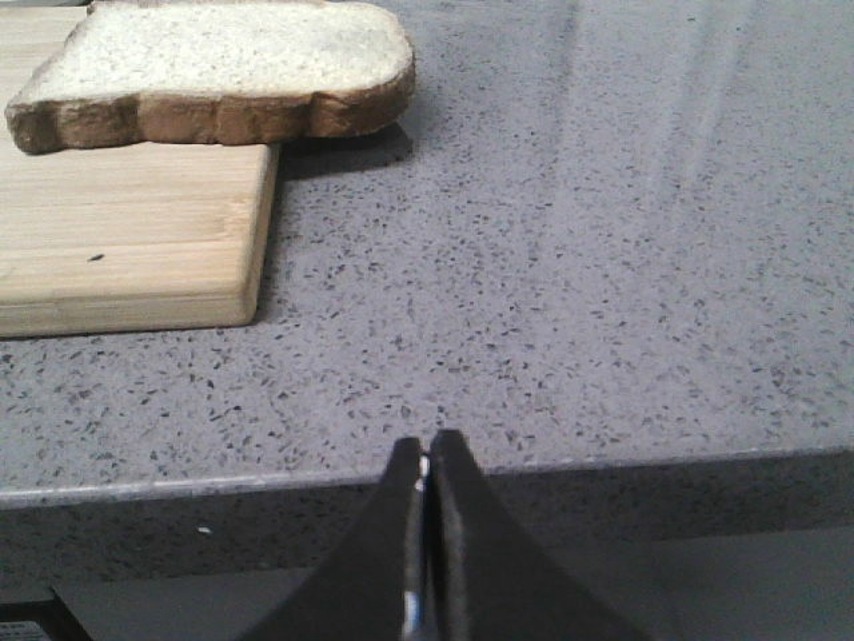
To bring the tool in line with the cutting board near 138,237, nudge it left.
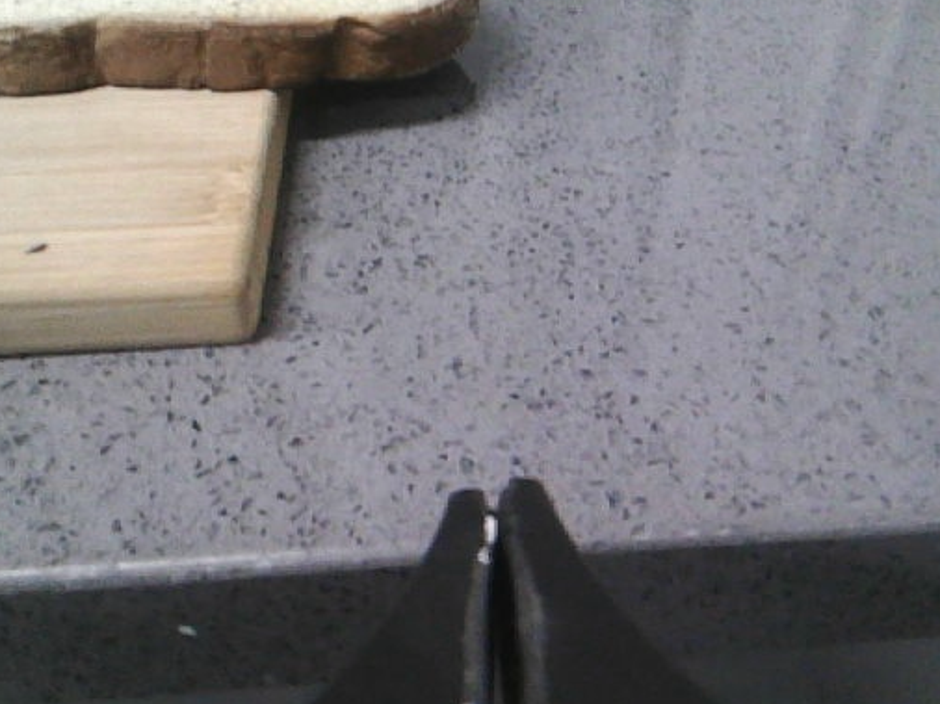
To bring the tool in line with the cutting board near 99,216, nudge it left.
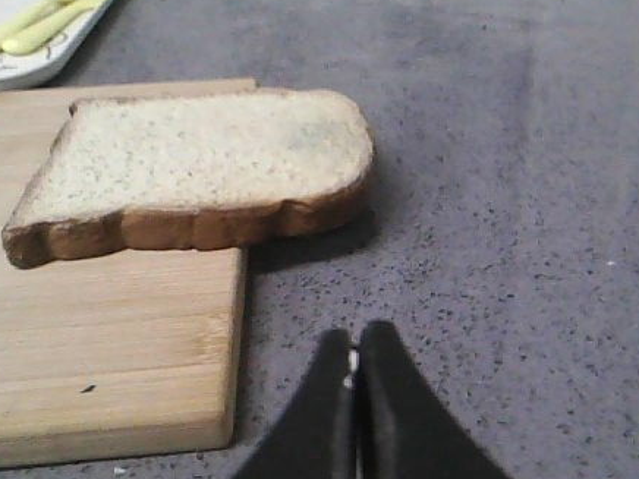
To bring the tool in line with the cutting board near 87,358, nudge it left.
